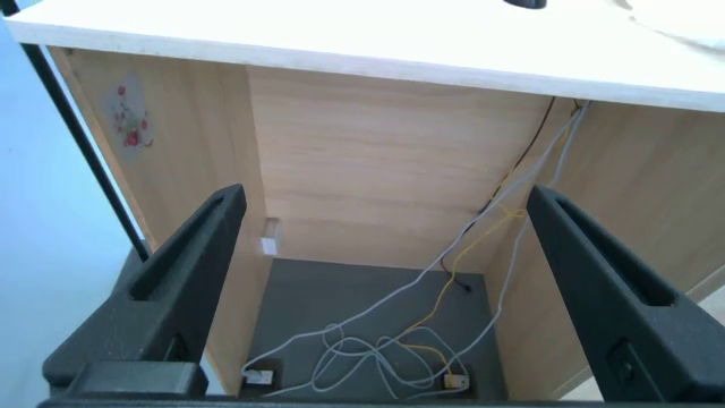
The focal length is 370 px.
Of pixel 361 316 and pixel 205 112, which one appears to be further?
pixel 361 316

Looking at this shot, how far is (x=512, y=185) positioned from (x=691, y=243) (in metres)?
0.48

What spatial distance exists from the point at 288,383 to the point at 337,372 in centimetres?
14.2

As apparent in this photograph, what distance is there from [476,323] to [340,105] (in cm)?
81.9

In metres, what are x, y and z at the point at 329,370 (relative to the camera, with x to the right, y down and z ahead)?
(-0.100, 0.470, 1.109)

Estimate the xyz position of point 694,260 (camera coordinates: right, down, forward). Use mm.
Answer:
(505, 75, 574)

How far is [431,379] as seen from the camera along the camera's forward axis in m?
1.11

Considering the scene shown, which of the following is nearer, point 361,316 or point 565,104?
point 565,104

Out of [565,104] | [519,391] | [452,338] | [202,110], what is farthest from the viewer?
[452,338]

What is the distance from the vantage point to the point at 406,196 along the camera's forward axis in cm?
109.9

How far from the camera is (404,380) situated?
1103mm

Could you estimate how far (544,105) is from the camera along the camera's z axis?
0.88 metres

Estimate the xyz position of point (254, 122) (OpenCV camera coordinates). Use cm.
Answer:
(-27.2, -21.9, 94.1)

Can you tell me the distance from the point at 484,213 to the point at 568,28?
779 millimetres

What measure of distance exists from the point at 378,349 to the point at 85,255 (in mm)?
988

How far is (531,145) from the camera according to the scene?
94.9 centimetres

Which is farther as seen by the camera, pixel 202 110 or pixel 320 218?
pixel 320 218

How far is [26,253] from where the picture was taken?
1.17 meters

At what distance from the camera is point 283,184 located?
3.566 ft

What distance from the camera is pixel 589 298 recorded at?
0.10m

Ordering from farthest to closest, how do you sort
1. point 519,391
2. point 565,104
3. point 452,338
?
1. point 452,338
2. point 519,391
3. point 565,104

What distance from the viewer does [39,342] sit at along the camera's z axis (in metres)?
1.07

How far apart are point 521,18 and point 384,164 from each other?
0.64m
